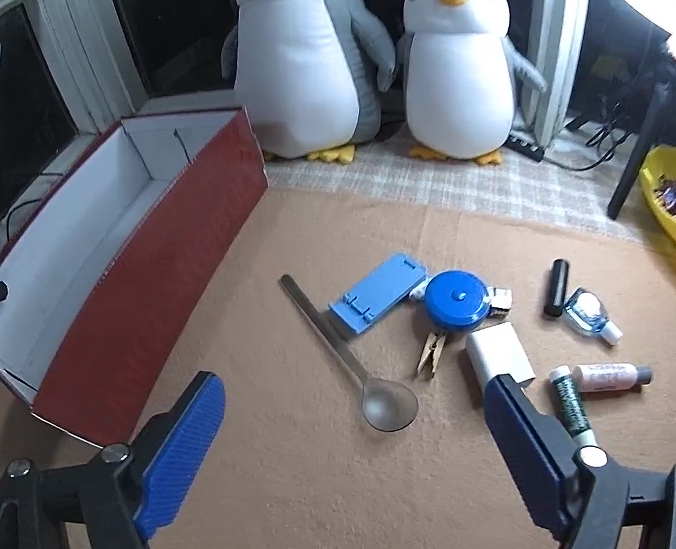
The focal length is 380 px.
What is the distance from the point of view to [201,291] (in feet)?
1.067

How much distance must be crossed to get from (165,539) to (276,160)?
1.346 ft

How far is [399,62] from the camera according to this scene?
357 millimetres

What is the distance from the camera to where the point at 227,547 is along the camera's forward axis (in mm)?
197

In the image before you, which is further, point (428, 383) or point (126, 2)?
point (126, 2)

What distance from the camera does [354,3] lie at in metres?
0.319

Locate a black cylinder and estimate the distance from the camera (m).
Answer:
(559, 288), 0.270 m

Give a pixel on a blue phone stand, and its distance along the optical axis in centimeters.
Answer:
(376, 294), 29.4 centimeters

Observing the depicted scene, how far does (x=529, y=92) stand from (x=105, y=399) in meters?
0.536

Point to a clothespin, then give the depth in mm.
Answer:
(431, 355), 264 mm

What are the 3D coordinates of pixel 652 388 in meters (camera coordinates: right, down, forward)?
(0.252, 0.093, 0.214)

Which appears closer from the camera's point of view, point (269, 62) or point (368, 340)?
point (368, 340)

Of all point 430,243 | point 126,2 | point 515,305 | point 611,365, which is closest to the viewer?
point 611,365

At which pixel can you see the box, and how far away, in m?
(156,266), 0.260 m

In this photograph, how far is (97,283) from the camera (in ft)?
0.679

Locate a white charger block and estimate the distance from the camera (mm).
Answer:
(501, 355), 236 mm

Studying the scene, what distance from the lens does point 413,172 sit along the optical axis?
397mm

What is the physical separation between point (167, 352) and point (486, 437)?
0.255 m

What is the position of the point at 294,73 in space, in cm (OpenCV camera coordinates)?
(-4.6, -20.5, 34.4)

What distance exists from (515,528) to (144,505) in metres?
0.229

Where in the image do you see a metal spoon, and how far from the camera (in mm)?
(345, 346), 280 mm

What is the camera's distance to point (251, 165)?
14.27 inches

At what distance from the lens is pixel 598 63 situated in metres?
0.315
